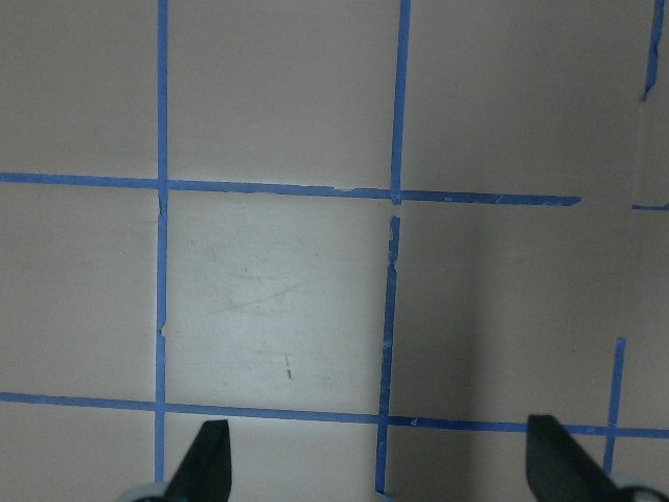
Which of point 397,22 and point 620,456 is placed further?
point 620,456

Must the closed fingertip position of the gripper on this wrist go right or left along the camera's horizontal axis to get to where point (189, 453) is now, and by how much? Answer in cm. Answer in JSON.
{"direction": "left", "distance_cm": 5.0}

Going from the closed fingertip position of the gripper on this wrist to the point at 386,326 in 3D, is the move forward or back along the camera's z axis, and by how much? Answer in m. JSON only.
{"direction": "forward", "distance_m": 0.348}

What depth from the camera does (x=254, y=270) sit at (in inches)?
19.92

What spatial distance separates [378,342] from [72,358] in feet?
1.088

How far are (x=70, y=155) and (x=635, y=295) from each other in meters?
0.600

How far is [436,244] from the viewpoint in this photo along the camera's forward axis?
19.56 inches

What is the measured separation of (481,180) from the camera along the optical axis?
1.602 feet

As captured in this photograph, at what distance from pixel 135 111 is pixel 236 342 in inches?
10.24

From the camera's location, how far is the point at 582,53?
1.547 feet

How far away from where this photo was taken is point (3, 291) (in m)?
0.517

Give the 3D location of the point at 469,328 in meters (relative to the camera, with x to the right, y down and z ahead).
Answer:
(0.137, 0.082, 0.505)

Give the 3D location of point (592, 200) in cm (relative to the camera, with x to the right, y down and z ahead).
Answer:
(25.5, -5.0, 48.7)

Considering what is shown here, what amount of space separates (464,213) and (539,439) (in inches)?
14.77

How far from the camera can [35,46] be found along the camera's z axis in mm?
488

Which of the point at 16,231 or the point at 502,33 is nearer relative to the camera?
the point at 502,33

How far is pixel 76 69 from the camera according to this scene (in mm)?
489

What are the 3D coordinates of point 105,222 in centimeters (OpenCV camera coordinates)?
(-24.5, -2.9, 50.5)

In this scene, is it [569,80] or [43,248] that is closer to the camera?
[569,80]

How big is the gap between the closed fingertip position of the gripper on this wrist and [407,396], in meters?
0.373

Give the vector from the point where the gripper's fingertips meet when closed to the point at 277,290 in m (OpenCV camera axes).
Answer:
(-0.076, -0.016, 0.347)

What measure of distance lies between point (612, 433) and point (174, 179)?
533 millimetres

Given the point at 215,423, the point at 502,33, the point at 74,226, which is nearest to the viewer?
the point at 215,423

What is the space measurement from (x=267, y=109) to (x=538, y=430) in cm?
42.1

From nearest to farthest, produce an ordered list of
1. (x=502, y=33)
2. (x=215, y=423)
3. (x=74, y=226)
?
1. (x=215, y=423)
2. (x=502, y=33)
3. (x=74, y=226)

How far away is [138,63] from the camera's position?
486 millimetres

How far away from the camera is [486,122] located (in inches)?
18.97
